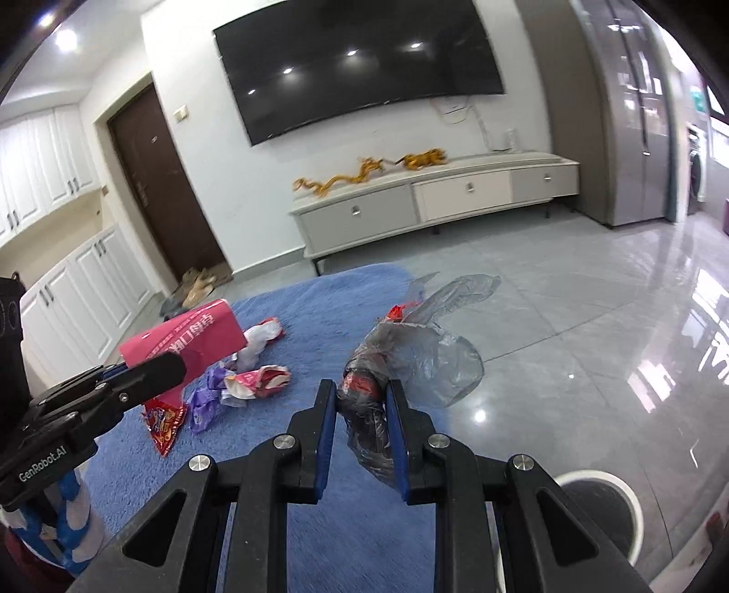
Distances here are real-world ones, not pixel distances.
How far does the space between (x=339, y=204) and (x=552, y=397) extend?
123.9 cm

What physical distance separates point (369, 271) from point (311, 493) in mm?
412

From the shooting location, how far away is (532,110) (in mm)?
1227

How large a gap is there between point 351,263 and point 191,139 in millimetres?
1291

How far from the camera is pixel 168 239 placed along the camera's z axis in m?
2.115

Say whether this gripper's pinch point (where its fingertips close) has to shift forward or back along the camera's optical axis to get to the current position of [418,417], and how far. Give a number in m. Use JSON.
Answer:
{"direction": "back", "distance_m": 0.039}

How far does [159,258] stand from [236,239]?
1.234 metres

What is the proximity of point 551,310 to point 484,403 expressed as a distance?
1.615 ft

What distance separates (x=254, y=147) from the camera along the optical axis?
131.5 centimetres

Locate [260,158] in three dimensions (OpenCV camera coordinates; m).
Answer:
(-0.574, -0.923, 1.361)

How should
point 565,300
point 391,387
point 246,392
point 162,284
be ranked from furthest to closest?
point 162,284 → point 565,300 → point 246,392 → point 391,387

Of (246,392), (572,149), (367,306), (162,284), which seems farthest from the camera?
(162,284)

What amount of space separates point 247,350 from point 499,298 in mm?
985

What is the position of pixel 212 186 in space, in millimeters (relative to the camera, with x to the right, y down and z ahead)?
(-912, -808, 1416)

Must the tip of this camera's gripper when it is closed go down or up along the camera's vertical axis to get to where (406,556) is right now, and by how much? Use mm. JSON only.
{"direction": "down", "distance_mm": 134}

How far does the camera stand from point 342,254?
1689 mm

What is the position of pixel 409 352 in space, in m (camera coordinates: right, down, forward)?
(0.022, 0.015, 0.122)

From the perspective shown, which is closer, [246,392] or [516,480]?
[516,480]

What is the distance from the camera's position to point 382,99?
46.52 inches

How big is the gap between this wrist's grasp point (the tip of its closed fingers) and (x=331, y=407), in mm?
32

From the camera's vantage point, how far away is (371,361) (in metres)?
0.120

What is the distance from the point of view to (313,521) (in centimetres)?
18.3

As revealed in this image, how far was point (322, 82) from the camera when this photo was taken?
1.089 metres

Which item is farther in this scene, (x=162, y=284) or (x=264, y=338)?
(x=162, y=284)

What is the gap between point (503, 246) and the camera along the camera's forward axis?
1.305 meters

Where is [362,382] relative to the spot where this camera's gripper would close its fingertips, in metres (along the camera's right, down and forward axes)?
(0.000, -0.009, -0.015)

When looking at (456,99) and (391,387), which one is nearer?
(391,387)
